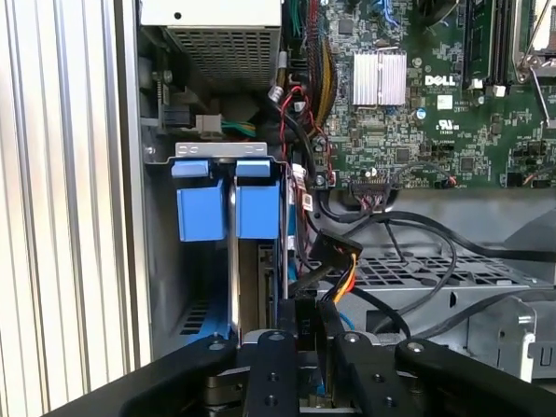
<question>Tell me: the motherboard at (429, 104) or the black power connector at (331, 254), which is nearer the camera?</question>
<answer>The black power connector</answer>
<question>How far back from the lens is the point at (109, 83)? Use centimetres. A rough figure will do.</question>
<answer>33 cm</answer>
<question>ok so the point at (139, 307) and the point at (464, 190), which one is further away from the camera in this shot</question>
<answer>The point at (464, 190)</answer>
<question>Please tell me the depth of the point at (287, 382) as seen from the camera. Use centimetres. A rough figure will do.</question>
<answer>9 cm</answer>
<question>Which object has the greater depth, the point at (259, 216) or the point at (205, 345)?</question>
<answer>The point at (259, 216)</answer>
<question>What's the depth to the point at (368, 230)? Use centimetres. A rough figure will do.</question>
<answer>33 cm</answer>
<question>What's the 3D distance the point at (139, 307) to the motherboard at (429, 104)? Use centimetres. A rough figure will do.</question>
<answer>28 cm</answer>
